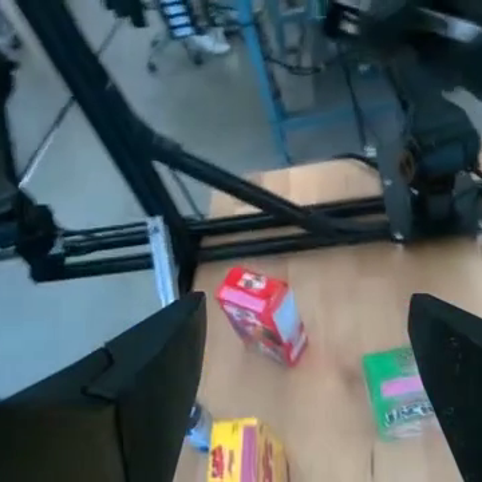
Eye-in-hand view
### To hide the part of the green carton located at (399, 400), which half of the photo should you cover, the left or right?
right

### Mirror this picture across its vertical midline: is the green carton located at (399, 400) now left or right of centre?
left

